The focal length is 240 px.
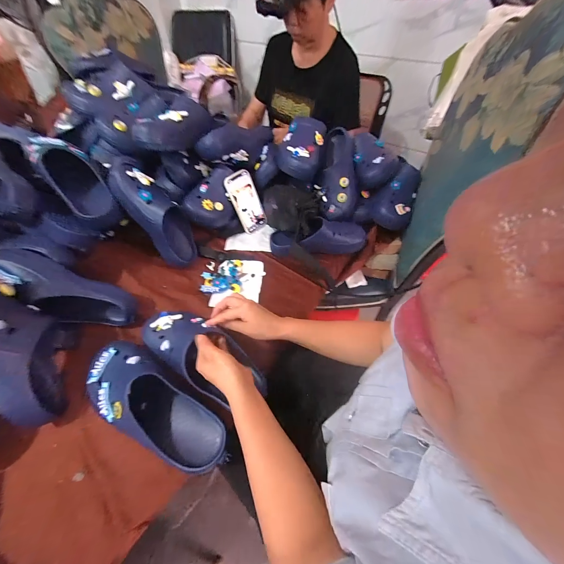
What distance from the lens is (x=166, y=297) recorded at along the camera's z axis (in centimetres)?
60.3

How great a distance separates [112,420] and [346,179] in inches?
29.34

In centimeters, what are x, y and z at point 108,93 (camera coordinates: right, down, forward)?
(-45.3, -49.2, 63.5)

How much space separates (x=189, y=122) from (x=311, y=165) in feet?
1.030

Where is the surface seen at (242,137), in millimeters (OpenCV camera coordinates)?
(-108, -395, 665)

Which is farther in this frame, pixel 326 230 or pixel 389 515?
pixel 326 230

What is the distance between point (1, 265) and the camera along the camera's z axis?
0.468m

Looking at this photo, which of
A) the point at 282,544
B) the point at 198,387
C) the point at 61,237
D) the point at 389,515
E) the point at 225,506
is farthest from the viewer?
the point at 225,506

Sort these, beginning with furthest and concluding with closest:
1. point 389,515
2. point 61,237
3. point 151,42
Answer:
point 151,42 → point 61,237 → point 389,515

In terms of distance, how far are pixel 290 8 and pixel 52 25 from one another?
0.851 meters

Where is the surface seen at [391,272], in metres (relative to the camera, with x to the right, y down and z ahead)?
(0.362, -0.030, 0.806)

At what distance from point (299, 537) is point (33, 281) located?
2.017 feet

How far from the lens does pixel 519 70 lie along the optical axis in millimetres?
399

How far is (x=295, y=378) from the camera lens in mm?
553

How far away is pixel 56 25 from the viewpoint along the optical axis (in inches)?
34.14

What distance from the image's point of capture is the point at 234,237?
2.358 ft

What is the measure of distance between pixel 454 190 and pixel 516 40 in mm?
248

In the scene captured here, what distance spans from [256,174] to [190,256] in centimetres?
31.0

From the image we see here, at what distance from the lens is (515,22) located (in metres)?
0.460

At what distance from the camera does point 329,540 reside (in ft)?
0.984

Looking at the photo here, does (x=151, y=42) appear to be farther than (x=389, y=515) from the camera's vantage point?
Yes

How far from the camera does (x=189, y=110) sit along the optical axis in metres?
0.592

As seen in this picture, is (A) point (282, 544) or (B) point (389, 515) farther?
(A) point (282, 544)
